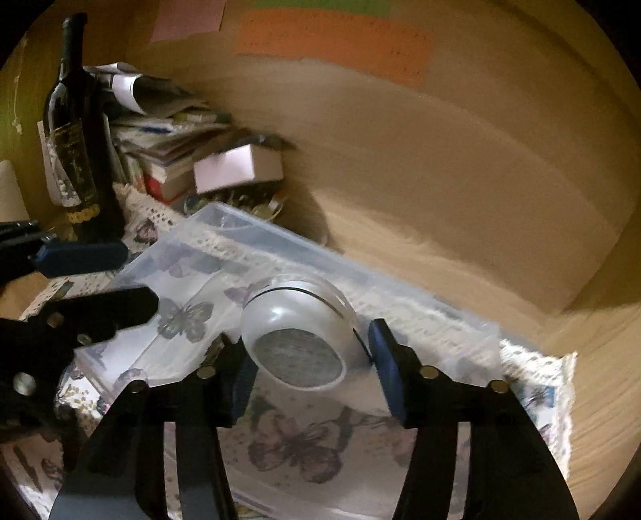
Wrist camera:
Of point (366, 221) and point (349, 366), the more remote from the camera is point (366, 221).
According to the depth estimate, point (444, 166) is 0.20 metres from the camera.
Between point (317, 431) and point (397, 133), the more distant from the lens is point (397, 133).
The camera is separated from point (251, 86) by 0.22 metres.
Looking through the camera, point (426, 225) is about 0.25 metres away.
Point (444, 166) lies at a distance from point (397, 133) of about 0.06 metres.
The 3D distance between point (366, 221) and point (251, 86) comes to 0.21 metres.
